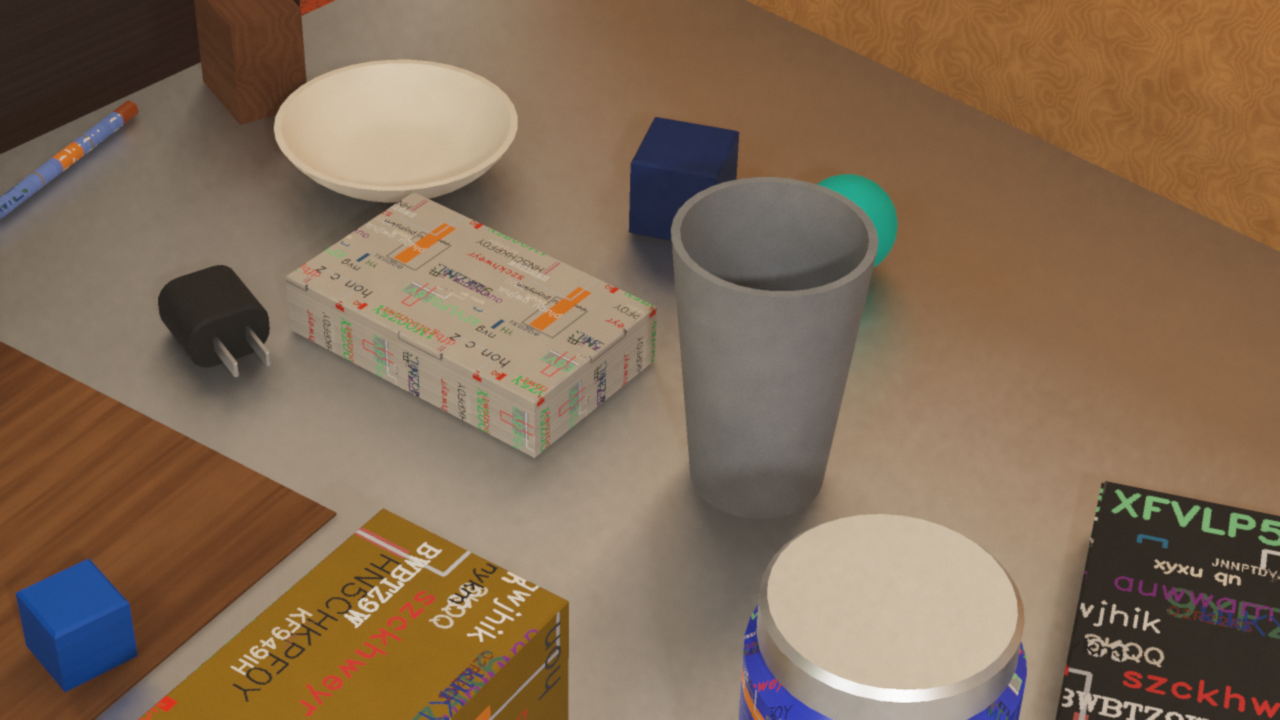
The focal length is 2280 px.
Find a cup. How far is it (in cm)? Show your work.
Pixel: (765, 340)
Edge pixels: (769, 177), (796, 511)
Size in the image = √((796 - 769)² + (511 - 177)²) = 335 px
Real size ≈ 11.6 cm
Depth = focal length · real size / size in the image = 2280 · 11.6 / 335 = 78.9 cm
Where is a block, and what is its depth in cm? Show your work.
Pixel: (77, 624)
Edge pixels: (53, 575), (102, 673)
Size in the image = √((102 - 53)² + (673 - 575)²) = 110 px
Real size ≈ 3.5 cm
Depth = focal length · real size / size in the image = 2280 · 3.5 / 110 = 72.5 cm
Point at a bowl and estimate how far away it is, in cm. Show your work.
Pixel: (396, 129)
Edge pixels: (274, 131), (515, 131)
Size in the image = 515 - 274 = 241 px
Real size ≈ 9.9 cm
Depth = focal length · real size / size in the image = 2280 · 9.9 / 241 = 93.7 cm
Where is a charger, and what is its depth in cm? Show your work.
Pixel: (215, 317)
Edge pixels: (184, 350), (254, 297)
Size in the image = √((254 - 184)² + (350 - 297)²) = 88 px
Real size ≈ 3.2 cm
Depth = focal length · real size / size in the image = 2280 · 3.2 / 88 = 82.9 cm
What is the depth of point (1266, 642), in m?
0.715
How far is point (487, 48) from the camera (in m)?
1.032
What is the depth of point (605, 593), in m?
0.758
